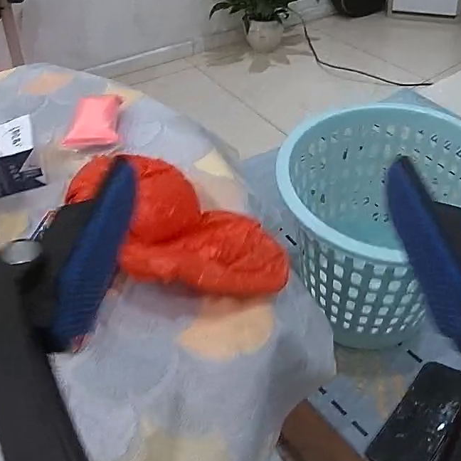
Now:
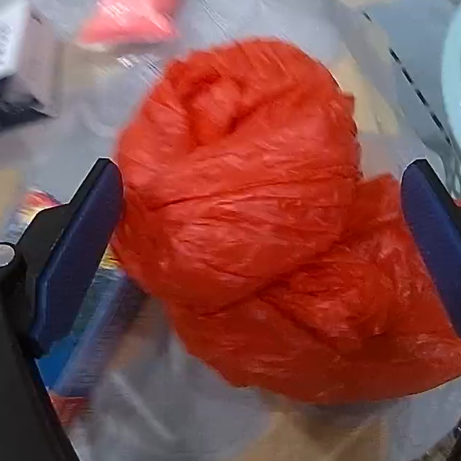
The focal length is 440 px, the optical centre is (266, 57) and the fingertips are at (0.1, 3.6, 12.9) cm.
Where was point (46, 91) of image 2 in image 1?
[43, 169]
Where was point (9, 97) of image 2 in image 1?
[23, 167]
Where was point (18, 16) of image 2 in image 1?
[25, 122]
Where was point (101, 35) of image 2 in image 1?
[76, 141]
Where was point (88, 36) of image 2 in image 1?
[67, 142]
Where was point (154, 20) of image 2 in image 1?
[110, 133]
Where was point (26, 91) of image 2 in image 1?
[36, 165]
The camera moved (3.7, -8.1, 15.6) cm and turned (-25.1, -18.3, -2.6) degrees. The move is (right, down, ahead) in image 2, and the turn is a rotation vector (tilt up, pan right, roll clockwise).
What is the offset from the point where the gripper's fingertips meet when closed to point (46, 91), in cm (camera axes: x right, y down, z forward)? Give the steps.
Same point in image 1: (43, 169)
Lens distortion: too large to triangulate
Depth by eye ≈ 19.2 cm
Right of the camera ≈ -10.6 cm
Down from the camera ≈ 1.6 cm
From the fingertips = (right, down, depth) - fingertips = (-10.6, 1.6, 19.2) - (0.1, 3.6, 12.9) = (-10.7, -2.0, 6.3) cm
Between the fingers? no
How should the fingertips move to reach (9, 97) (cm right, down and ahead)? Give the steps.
Same point in image 1: (23, 167)
Lens distortion: too large to triangulate
Depth by eye ≈ 17.8 cm
Right of the camera ≈ -11.9 cm
Down from the camera ≈ 1.8 cm
From the fingertips = (right, down, depth) - fingertips = (-11.9, 1.8, 17.8) - (0.1, 3.6, 12.9) = (-12.0, -1.8, 4.9) cm
Between the fingers? no
